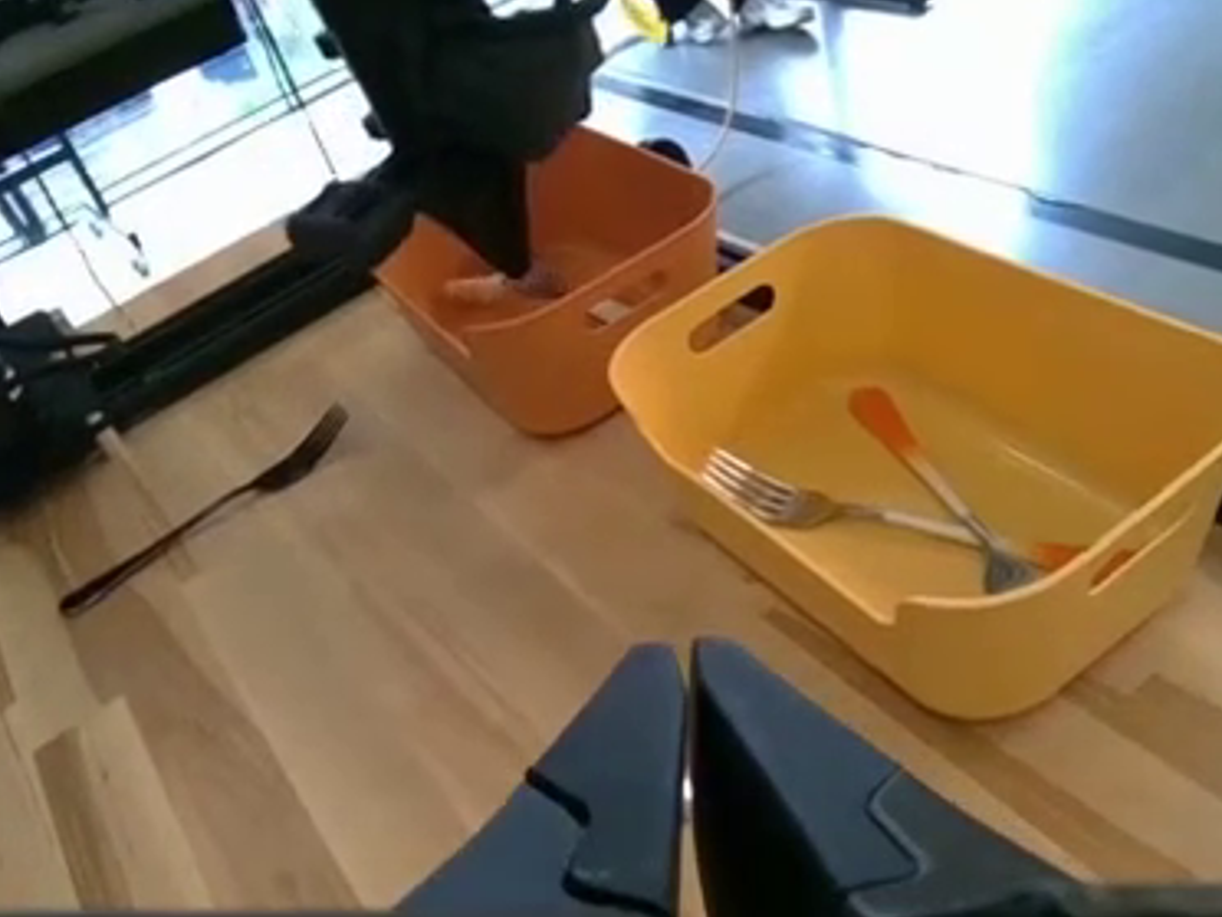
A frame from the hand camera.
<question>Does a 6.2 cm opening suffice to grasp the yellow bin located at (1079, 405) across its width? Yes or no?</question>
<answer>No</answer>
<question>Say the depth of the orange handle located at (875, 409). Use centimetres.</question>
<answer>46.5 cm</answer>
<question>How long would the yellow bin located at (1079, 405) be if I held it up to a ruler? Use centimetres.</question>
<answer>21.4 cm</answer>
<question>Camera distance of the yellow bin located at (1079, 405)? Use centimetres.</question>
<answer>39.1 cm</answer>
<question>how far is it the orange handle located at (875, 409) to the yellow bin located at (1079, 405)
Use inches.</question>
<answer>3.6 in</answer>
